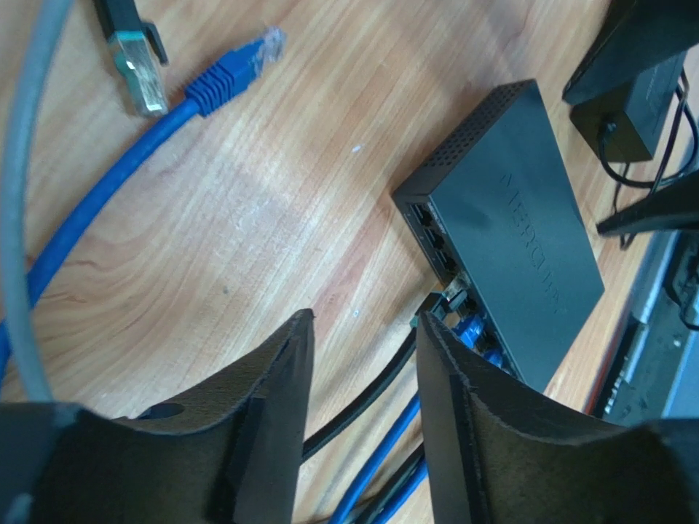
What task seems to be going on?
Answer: The robot seems to be plugging network cables into a black box with ports.
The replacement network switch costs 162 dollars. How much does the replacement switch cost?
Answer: 162 dollars
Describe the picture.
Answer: A gripper's black fingers reach over a wooden surface holding a black network box with cables plugged in, while a loose blue cable and another connector lie nearby.
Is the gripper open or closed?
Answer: Open
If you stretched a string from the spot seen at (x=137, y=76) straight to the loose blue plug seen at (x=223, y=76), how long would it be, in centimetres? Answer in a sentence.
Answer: In the real scene, the spot seen at (x=137, y=76) and the loose blue plug seen at (x=223, y=76) are separated by 2.6 cm, point to point.
